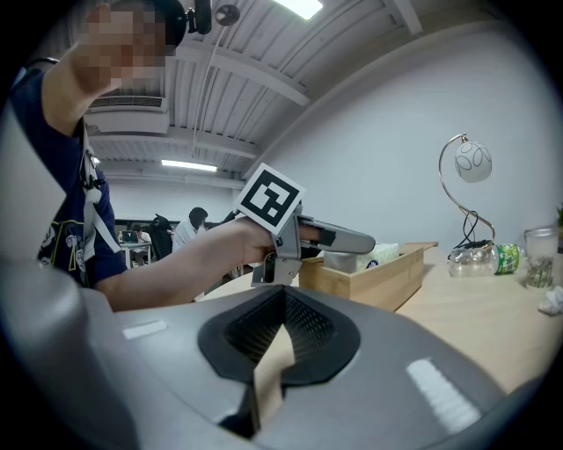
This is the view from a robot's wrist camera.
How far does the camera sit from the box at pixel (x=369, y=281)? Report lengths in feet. 0.4
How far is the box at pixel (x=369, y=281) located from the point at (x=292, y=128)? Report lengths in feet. 8.4
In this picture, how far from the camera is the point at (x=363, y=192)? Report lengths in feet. 3.8
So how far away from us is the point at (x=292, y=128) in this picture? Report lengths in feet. 6.6
